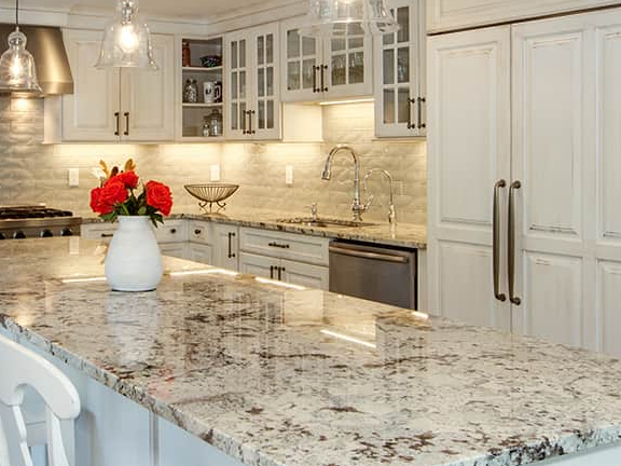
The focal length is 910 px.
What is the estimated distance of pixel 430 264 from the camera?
4308 mm

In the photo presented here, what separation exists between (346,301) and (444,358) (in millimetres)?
748

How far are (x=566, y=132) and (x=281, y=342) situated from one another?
2.03 meters

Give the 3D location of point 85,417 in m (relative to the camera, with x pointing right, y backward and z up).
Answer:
(-0.64, -2.59, -0.53)

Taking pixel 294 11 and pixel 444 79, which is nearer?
pixel 444 79

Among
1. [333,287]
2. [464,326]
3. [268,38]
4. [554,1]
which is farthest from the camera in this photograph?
[268,38]

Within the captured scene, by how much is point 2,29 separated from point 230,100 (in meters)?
1.58

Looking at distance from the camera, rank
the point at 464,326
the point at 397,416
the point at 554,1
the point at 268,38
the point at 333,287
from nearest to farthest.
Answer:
the point at 397,416 → the point at 464,326 → the point at 554,1 → the point at 333,287 → the point at 268,38

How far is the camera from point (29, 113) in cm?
614

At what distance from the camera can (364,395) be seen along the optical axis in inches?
61.6

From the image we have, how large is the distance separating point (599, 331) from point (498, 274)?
531 mm

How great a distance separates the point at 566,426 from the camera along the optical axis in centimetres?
139

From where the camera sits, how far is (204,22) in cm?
649

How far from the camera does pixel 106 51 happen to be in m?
3.07

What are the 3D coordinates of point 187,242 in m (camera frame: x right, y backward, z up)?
(-0.85, -6.26, -0.06)

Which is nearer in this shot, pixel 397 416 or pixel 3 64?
pixel 397 416

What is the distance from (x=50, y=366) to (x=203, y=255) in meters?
4.77

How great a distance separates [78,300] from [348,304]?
0.77 meters

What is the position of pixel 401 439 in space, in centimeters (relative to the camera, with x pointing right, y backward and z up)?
(13, -133, -30)

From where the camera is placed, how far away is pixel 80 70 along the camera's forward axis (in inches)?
236

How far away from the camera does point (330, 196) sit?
5895 millimetres

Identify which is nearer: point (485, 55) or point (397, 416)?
point (397, 416)

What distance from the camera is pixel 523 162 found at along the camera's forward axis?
380 cm
